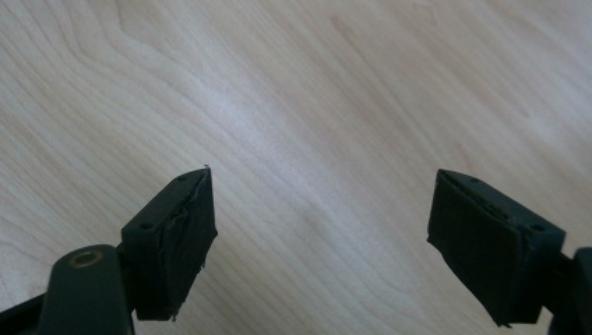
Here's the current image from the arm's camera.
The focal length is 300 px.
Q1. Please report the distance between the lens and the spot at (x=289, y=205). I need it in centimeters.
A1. 17.2 centimeters.

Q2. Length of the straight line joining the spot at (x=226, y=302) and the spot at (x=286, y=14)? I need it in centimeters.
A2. 17.4 centimeters.

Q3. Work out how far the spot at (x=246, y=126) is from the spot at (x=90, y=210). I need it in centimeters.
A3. 9.1 centimeters.

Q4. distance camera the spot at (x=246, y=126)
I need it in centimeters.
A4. 17.5 centimeters.

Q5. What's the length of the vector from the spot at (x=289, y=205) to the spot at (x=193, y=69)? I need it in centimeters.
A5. 9.7 centimeters.

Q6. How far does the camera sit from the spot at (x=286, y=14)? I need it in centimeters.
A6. 19.3 centimeters.

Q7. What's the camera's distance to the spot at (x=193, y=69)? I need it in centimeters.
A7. 17.5 centimeters.

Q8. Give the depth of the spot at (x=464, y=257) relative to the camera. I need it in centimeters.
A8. 8.3 centimeters.

